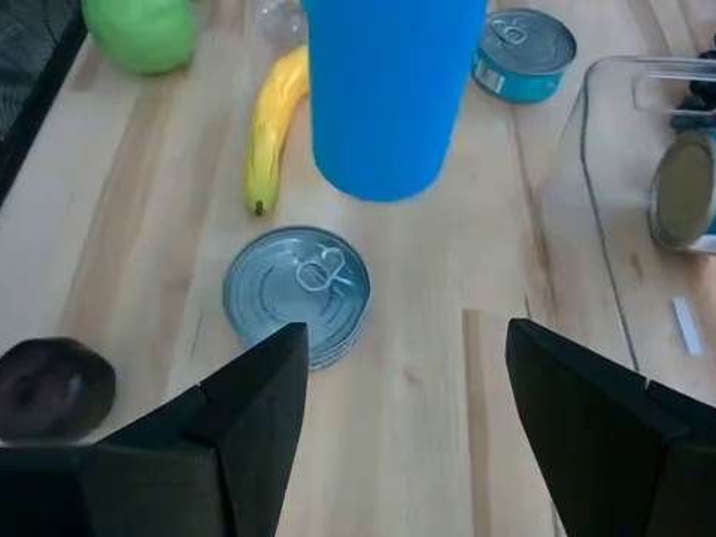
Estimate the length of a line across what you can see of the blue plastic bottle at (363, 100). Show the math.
Physical size: about 6.4 cm
Edge pixels: (311, 100), (458, 100)
Size in pixels = 458 - 311 = 147 px
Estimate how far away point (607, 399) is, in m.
0.069
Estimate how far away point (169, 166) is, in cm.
35.7
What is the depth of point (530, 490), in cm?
26.7
